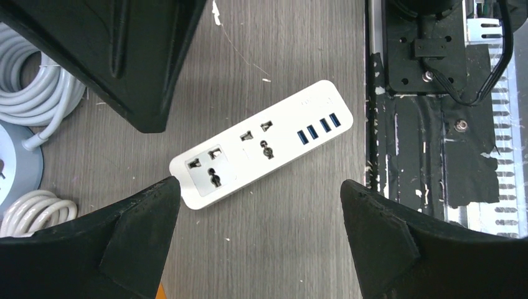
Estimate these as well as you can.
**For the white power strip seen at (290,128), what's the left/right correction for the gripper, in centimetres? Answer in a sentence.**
The lateral shift required before the jaws line up with the white power strip seen at (290,128) is 2.5 centimetres right.

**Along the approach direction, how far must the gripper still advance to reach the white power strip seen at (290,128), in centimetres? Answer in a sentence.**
The gripper's remaining advance to be level with the white power strip seen at (290,128) is 7.8 centimetres.

